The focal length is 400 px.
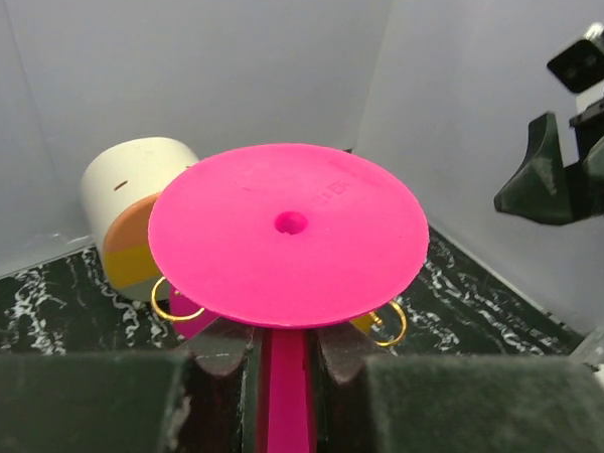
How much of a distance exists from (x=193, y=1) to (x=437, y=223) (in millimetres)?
733

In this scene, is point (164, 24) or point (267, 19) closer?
point (164, 24)

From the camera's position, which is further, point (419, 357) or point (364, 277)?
point (364, 277)

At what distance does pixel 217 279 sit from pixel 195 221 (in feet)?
0.068

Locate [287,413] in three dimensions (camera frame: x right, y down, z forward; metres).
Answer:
(-0.004, 0.051, 0.107)

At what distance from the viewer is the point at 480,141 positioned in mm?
851

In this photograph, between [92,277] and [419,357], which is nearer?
[419,357]

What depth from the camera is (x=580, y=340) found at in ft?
2.569

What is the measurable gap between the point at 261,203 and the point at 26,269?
0.815 m

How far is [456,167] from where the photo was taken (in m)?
0.925

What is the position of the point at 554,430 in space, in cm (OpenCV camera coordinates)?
(1.9, 1.5, 3.0)

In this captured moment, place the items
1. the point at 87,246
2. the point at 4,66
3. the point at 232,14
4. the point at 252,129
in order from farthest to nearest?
the point at 252,129 → the point at 87,246 → the point at 232,14 → the point at 4,66

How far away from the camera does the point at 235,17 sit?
0.733 metres

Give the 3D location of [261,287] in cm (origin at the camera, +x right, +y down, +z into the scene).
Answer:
(-0.9, 1.4, 9.1)

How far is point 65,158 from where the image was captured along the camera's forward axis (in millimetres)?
697

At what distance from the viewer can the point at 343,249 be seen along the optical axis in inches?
3.96

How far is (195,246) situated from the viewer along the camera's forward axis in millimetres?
98

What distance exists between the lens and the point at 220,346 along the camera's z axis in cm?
7.8

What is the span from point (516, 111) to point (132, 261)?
75.0 cm

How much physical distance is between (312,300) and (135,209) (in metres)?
0.520

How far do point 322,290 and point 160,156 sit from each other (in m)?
0.604

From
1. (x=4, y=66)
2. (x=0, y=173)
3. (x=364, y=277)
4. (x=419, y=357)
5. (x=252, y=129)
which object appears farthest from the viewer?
(x=252, y=129)

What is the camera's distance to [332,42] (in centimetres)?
90.1
